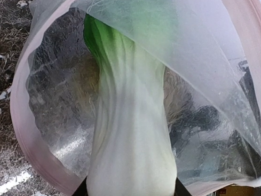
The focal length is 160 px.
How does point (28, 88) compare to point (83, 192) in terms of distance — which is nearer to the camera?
point (83, 192)

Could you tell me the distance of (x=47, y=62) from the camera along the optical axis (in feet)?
0.63

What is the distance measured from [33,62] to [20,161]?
12.1 cm

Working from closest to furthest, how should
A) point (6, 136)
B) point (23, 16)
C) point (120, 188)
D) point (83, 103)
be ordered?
point (120, 188)
point (6, 136)
point (23, 16)
point (83, 103)

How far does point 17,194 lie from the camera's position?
13.2 cm

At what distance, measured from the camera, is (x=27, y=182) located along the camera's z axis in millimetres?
146

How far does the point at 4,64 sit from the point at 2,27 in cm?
4.8

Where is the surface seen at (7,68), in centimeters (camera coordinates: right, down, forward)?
(-14.1, -3.3, 14.6)

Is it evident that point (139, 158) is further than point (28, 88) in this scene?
No

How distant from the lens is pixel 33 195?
0.15m

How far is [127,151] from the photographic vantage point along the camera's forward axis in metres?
0.07

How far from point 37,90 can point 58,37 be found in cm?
8.5

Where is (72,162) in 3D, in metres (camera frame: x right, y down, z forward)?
(-0.081, 0.092, 0.205)

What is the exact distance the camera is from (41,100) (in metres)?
0.18

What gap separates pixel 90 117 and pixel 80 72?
7.1cm

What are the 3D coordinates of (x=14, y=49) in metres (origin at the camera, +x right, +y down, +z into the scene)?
(-0.140, -0.058, 0.154)

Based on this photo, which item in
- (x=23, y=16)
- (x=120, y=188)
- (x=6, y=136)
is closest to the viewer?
(x=120, y=188)

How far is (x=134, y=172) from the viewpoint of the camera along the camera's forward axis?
6.9 cm

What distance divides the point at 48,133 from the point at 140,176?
0.16m

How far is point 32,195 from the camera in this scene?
14.6cm

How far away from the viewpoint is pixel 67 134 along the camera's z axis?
20.7cm

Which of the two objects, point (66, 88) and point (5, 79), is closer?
point (5, 79)

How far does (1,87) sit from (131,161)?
16.4cm
